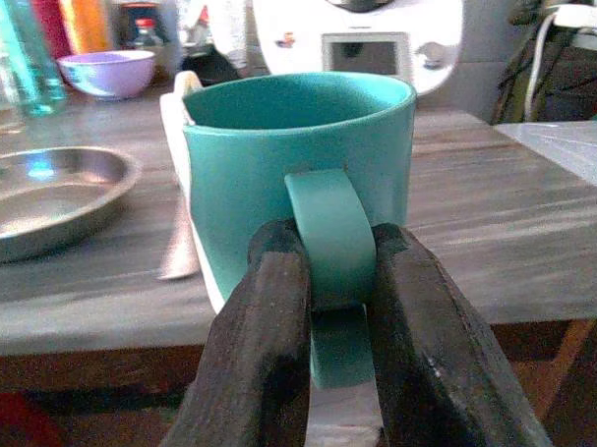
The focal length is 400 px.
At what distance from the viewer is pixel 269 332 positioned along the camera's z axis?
0.061 m

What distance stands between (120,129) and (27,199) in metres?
0.217

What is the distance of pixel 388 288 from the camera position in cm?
7.0

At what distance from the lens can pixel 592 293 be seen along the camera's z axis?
22.8cm

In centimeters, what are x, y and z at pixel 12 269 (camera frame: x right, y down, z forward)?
(-18.0, 2.9, 25.0)

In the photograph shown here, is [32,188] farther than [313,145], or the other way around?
[32,188]

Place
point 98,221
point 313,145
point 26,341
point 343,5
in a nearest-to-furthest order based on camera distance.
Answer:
point 313,145 → point 26,341 → point 98,221 → point 343,5

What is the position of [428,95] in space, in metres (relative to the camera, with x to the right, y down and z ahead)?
(0.207, -0.204, 0.639)

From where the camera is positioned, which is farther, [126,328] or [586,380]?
[586,380]

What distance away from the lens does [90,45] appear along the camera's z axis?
2.272 ft

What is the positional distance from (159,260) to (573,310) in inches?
9.66

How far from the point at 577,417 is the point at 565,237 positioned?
0.494 feet

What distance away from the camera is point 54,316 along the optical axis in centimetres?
21.6

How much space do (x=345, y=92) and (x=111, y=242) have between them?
0.198 m

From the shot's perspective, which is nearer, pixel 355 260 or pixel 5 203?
pixel 355 260

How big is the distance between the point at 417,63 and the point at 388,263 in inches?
21.64

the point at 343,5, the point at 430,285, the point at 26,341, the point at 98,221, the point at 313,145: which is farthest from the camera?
the point at 343,5

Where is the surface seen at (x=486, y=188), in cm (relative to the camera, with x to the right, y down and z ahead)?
(16.1, -3.0, 34.6)

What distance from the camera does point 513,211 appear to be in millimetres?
307

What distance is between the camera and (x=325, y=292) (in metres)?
0.079

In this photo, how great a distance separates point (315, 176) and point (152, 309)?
162 millimetres

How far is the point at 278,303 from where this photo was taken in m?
0.065

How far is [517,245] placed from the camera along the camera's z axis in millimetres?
268
